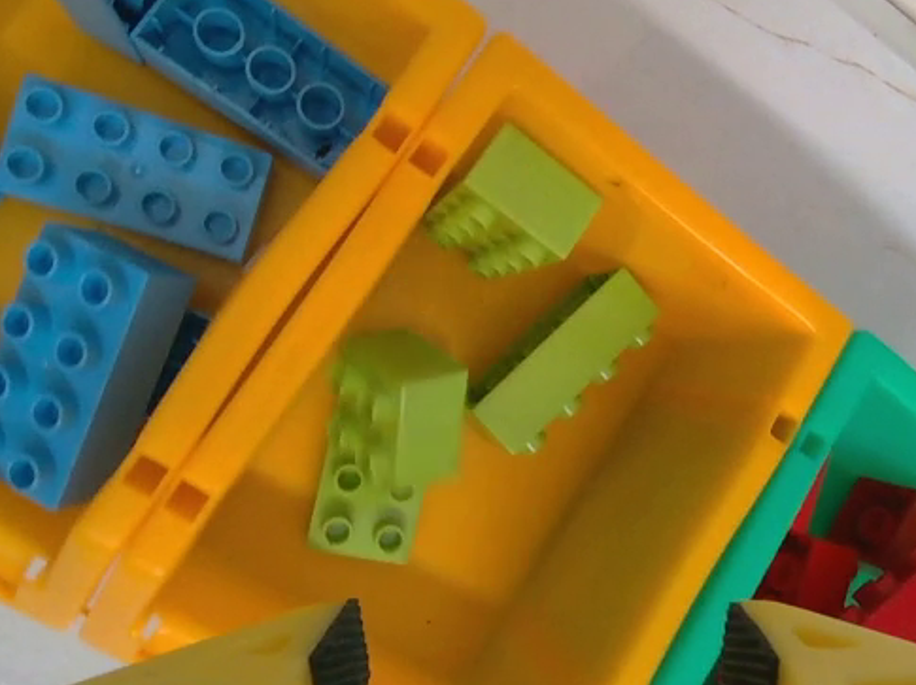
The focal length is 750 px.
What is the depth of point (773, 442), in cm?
19.1
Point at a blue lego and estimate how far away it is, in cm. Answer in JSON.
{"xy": [89, 325], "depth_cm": 17.4}
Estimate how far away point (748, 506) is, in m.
0.190
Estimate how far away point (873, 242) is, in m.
0.291
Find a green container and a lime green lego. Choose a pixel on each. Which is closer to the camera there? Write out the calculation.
Green container: at (879, 421), depth ≈ 22.2 cm
Lime green lego: at (518, 212), depth ≈ 18.2 cm
Comparison: 18.2 < 22.2
Closer to the camera: lime green lego
